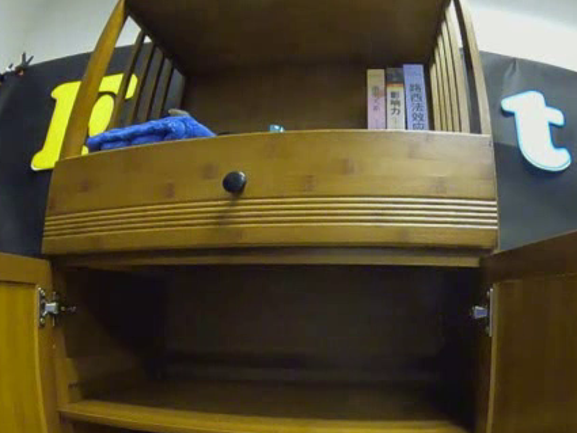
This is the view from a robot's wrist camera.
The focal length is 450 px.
The point at x=76, y=64 is at a depth of 105 centimetres.
The point at x=444, y=387 sits 66 centimetres from the camera.
The depth of the point at x=477, y=113 is 50 centimetres.
The camera is separated from the point at x=235, y=242 by 46 centimetres.
The point at x=91, y=97 sits 58 centimetres from the camera.
Looking through the camera, the point at x=171, y=240 is about 47 centimetres away.
